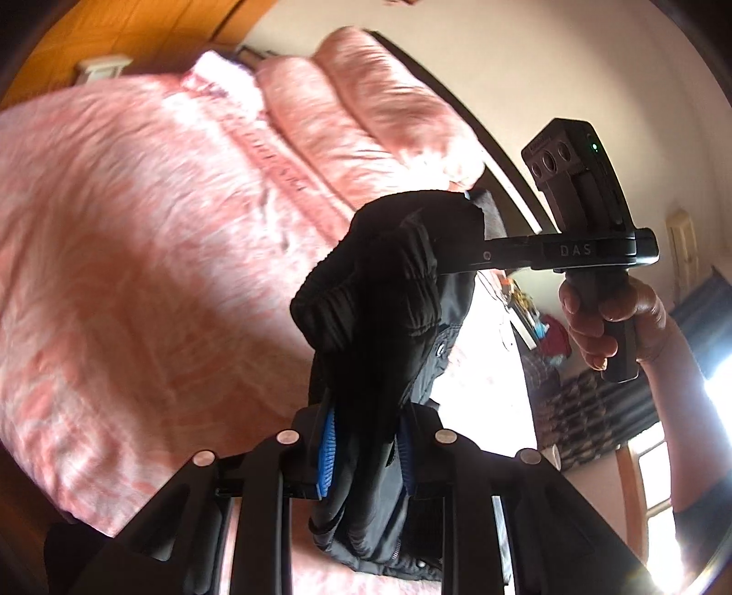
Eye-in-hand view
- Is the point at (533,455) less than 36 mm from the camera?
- no
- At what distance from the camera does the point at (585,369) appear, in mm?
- 2215 mm
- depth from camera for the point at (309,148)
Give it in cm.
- 59.2 cm
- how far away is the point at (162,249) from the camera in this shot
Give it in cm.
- 25.5 cm
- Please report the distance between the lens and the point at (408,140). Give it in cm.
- 56.5 cm
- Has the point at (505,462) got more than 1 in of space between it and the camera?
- yes
